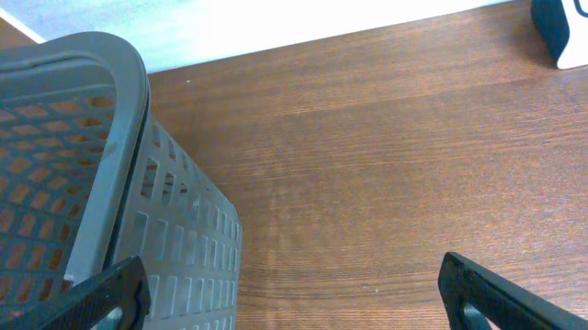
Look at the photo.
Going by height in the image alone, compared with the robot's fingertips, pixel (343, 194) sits higher.
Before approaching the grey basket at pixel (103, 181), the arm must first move 9.4 centimetres left and 0.1 centimetres up.
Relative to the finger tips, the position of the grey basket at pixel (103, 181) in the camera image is higher.
